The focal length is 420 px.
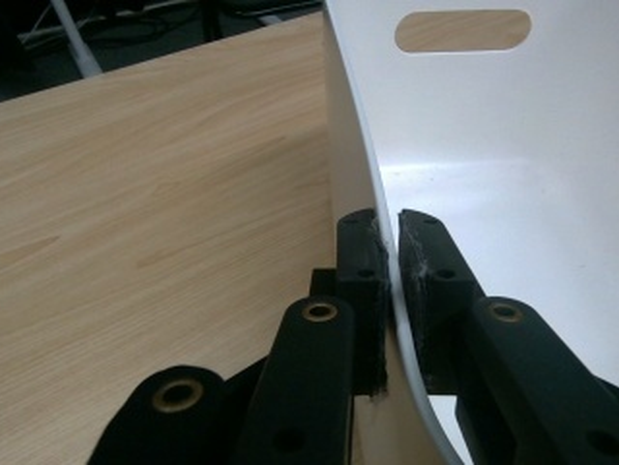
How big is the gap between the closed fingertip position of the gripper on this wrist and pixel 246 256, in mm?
169

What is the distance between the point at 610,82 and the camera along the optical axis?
0.229m

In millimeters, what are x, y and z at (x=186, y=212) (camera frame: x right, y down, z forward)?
(-84, -14, 299)

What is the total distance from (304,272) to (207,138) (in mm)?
159

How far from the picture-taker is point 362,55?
247mm

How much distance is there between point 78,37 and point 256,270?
1698 millimetres

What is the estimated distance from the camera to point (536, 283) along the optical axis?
23.1 cm

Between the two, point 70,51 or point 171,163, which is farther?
point 70,51

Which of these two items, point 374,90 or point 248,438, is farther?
point 374,90

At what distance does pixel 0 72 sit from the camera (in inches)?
63.51

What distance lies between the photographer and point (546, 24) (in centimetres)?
23.7

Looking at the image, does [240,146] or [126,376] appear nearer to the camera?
[126,376]

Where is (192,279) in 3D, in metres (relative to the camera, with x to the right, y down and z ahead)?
(-0.070, 0.029, 0.261)

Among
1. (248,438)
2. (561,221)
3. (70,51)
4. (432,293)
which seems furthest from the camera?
(70,51)

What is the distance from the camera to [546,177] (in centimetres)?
27.4

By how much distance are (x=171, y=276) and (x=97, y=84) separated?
0.255 meters

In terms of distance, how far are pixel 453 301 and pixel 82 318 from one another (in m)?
0.235

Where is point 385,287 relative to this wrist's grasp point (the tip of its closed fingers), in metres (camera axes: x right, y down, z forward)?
(-0.005, 0.003, -0.030)

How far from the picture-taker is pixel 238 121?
1.205 ft

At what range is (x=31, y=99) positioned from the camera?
40.5 centimetres

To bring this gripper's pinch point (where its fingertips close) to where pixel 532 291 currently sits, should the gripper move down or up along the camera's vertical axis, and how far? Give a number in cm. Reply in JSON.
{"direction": "down", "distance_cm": 2.6}

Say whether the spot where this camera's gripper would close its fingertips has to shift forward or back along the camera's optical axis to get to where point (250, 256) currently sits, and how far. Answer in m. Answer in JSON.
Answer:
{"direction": "forward", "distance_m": 0.158}

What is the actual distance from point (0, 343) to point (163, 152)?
0.169m

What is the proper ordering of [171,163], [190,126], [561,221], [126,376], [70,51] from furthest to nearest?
[70,51] > [190,126] > [171,163] > [561,221] > [126,376]

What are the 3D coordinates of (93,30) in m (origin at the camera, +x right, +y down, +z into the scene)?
(-0.892, -0.842, 1.828)

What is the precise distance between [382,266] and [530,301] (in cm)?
18.1

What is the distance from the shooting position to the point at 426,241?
0.287 ft
